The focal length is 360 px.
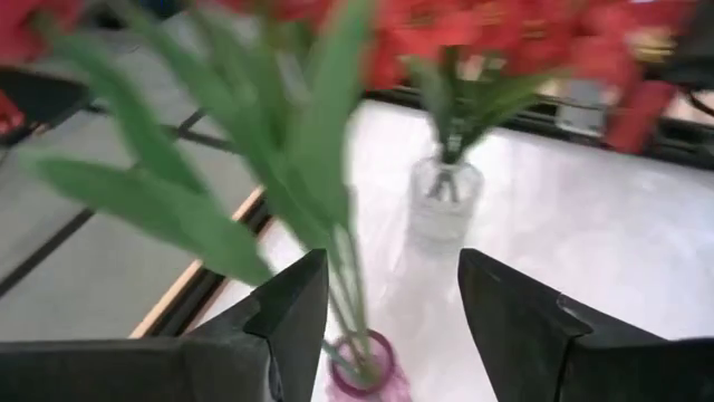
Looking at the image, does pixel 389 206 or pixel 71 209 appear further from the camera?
pixel 71 209

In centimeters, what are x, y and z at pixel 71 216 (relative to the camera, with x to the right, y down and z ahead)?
(-126.4, 5.0, 156.3)

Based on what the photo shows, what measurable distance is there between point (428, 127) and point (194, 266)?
34.6 centimetres

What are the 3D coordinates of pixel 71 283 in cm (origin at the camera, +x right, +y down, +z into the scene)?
(-108.6, 29.5, 134.3)

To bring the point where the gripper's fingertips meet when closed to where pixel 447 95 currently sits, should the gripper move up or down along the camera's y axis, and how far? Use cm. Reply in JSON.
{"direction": "up", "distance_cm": 8.7}

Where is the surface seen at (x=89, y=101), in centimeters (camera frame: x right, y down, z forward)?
(-160.8, -61.4, 211.9)

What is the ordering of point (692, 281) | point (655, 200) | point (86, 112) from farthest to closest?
point (86, 112), point (655, 200), point (692, 281)

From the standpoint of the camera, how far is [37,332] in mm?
1226

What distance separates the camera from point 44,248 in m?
1.45

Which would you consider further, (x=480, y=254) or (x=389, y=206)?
(x=389, y=206)

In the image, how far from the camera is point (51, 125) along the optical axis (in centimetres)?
198.2

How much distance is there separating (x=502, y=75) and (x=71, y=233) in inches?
72.64

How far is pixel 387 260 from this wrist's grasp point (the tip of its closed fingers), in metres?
0.27

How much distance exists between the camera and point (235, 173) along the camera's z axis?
5.532ft

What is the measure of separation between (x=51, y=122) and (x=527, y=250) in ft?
8.33

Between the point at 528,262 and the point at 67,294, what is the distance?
1.59 metres

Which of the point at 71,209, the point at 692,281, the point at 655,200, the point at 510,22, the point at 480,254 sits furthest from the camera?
the point at 71,209

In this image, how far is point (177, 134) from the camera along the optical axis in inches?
75.53

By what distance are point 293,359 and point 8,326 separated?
1.73 meters

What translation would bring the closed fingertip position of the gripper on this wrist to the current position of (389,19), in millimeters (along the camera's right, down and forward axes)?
(3, -100, 48)

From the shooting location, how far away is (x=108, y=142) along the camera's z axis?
1881 millimetres

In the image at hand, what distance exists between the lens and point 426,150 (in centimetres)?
47.7

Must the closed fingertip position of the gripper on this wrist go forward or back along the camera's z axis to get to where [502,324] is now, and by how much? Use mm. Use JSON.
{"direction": "back", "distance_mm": 30}

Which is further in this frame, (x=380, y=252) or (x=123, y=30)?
(x=123, y=30)

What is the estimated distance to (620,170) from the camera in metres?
0.43

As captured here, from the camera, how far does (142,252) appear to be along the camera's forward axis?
1.42 m

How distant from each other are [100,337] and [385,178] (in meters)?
1.28
